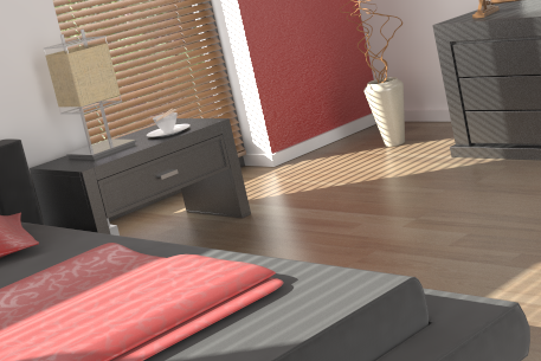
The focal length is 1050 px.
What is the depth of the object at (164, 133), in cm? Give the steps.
Endpoints: (146, 136), (190, 125)
Real span ≈ 18.5 cm
Apparent span = √((190 − 146)² + (136 − 125)²) = 45 px
Distance from the camera = focal length × real span / apparent span = 1050 × 18.5 / 45 = 431.7 cm
